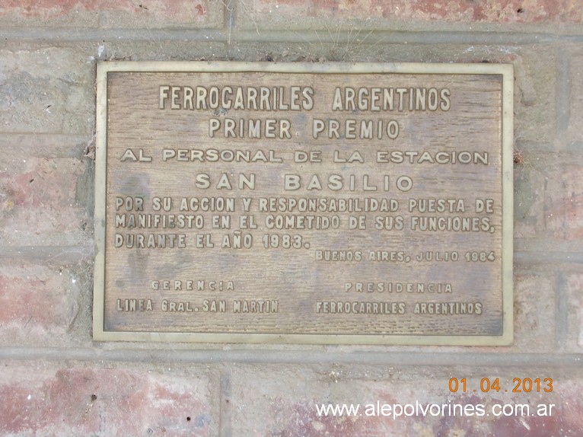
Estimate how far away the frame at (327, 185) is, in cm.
86.5
